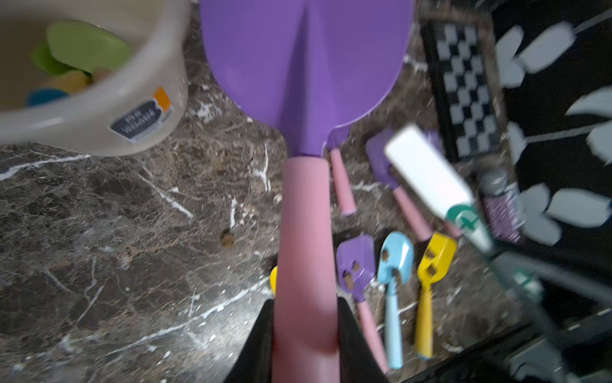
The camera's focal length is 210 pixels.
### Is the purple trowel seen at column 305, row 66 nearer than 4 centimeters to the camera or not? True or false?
False

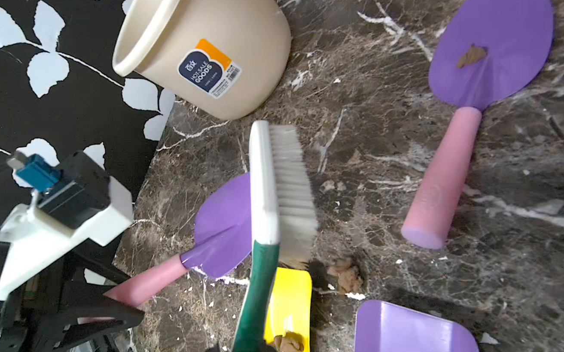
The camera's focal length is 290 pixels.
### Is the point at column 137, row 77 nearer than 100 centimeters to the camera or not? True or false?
True

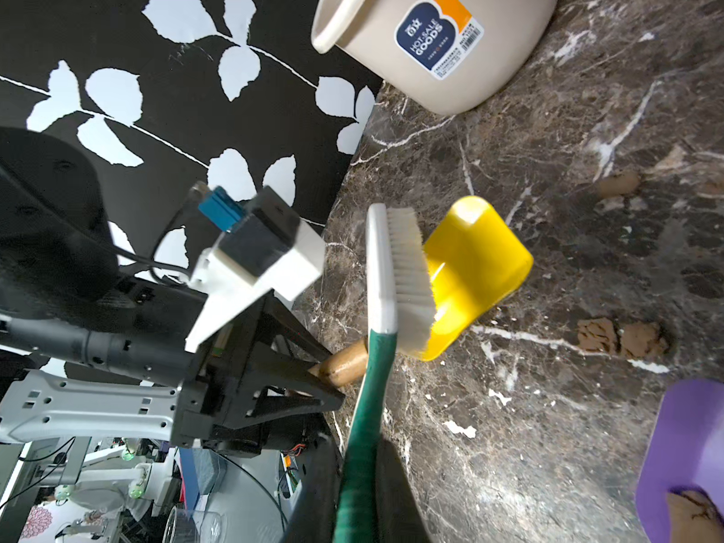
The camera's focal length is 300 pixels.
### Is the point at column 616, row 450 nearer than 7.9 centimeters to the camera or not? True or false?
False

